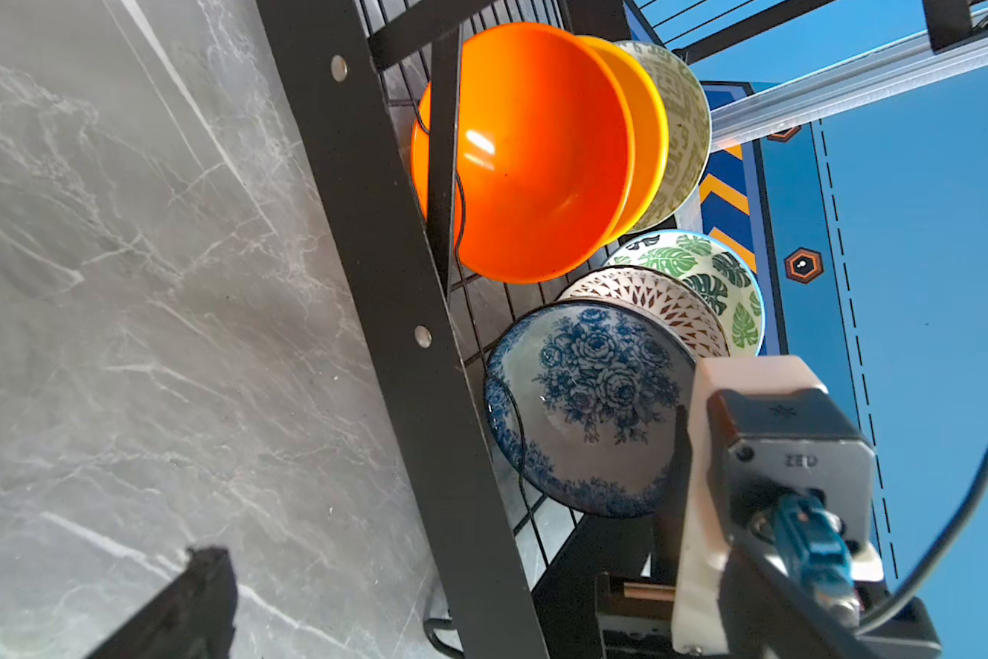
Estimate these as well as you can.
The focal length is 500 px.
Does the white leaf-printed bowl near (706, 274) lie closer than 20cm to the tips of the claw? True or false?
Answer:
false
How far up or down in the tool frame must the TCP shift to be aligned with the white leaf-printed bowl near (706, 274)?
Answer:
down: 7.4cm
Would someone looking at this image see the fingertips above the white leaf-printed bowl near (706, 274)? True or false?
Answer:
false
